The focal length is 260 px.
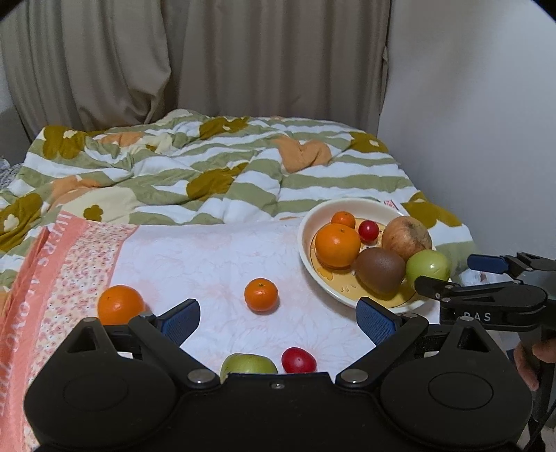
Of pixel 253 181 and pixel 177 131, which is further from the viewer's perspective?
pixel 177 131

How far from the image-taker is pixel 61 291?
10.65 inches

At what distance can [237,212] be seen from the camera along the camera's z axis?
2.059 ft

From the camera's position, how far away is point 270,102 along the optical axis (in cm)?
126.2

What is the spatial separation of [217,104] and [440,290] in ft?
4.639

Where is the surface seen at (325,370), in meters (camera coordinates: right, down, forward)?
(0.048, 0.131, 0.241)

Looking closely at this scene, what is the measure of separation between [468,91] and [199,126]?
1.089 metres

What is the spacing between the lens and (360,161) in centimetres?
90.9

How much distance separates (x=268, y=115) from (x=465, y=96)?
3.314ft

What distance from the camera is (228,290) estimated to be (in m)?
0.305

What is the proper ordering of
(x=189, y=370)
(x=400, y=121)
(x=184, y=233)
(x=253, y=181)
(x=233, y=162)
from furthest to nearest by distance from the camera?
(x=400, y=121) > (x=233, y=162) > (x=253, y=181) > (x=184, y=233) > (x=189, y=370)

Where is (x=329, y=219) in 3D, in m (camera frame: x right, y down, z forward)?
(0.075, -0.034, 0.379)

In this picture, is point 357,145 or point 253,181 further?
point 357,145

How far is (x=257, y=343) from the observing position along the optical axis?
0.855ft

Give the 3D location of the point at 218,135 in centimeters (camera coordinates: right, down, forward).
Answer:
(-25.4, -45.6, 101.5)

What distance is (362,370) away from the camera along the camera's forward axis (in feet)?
0.213

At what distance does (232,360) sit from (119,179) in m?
0.854

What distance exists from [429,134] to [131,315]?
114.4 cm

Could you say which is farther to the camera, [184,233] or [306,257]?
[184,233]

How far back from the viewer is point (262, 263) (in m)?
0.336

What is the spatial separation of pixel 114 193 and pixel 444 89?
4.000 feet

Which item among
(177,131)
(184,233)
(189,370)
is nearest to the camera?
(189,370)

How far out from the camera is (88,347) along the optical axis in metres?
0.076
